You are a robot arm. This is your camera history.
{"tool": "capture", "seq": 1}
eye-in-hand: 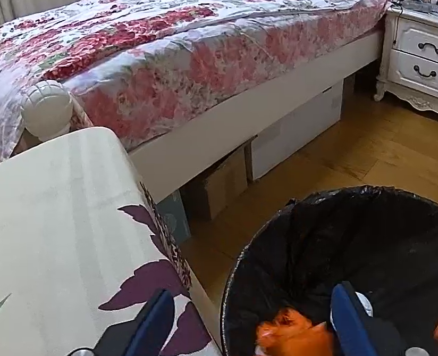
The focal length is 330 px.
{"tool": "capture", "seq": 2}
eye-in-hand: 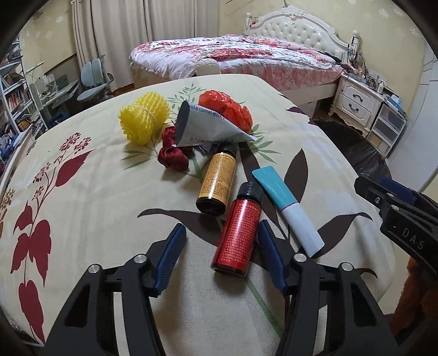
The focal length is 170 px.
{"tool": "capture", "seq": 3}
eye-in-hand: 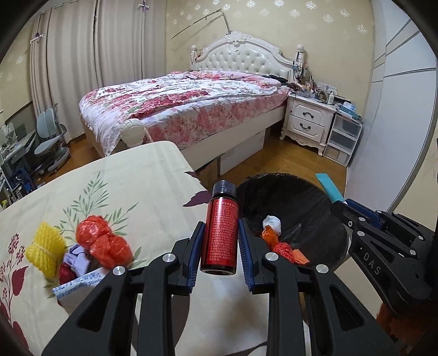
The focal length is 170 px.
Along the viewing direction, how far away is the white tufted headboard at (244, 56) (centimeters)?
Around 182.3 centimeters
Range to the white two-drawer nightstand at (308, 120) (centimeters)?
Around 149.6 centimeters
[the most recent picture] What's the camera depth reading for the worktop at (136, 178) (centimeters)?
Around 27.6 centimeters
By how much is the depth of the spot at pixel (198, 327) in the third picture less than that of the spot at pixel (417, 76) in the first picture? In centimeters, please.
129.6 centimeters
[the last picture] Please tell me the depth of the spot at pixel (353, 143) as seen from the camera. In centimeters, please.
Around 132.6 centimeters
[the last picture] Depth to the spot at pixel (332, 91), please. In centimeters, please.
Around 141.5 centimeters
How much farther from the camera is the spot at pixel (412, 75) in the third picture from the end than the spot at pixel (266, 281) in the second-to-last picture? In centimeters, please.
132.7 centimeters
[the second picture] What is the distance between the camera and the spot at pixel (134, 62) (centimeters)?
Around 122.2 centimeters
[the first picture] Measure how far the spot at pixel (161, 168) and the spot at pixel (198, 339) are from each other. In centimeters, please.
Around 65.8 centimeters
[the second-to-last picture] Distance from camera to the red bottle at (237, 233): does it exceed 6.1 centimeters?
Yes
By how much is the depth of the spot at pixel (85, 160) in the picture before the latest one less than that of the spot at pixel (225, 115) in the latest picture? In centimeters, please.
74.0 centimeters
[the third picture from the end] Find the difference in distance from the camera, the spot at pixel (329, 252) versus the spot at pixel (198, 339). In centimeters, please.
Around 18.5 centimeters
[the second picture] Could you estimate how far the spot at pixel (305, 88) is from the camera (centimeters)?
Around 99.0 centimeters
